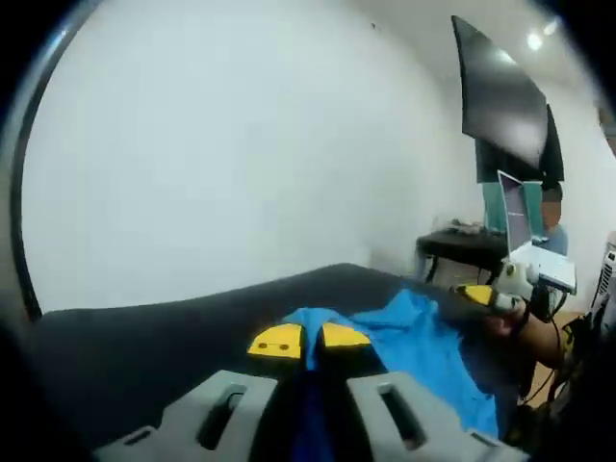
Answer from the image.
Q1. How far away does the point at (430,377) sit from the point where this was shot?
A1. Somewhere near 200 mm.

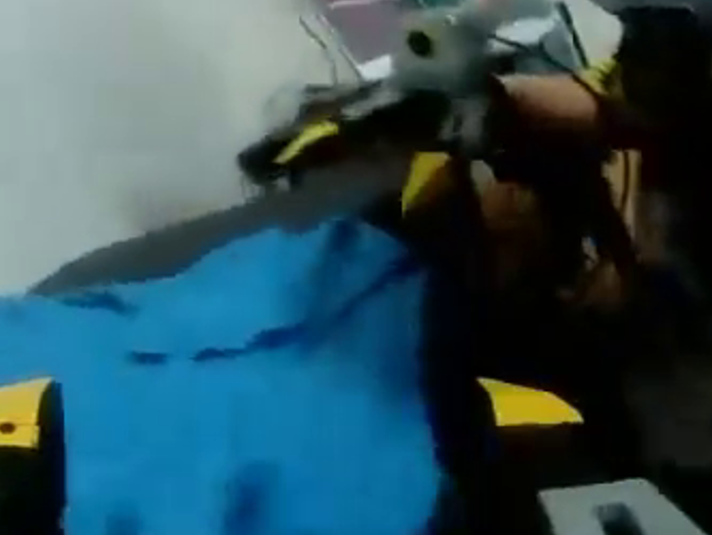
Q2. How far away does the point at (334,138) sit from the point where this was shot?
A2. Somewhere near 335 mm.

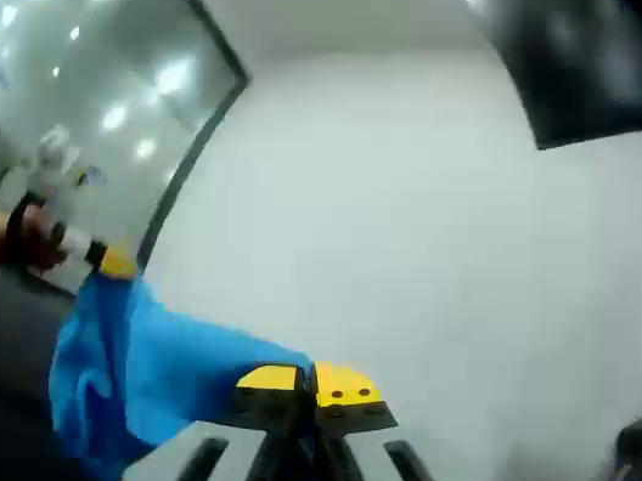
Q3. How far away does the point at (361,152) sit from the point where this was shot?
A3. Somewhere near 797 mm.

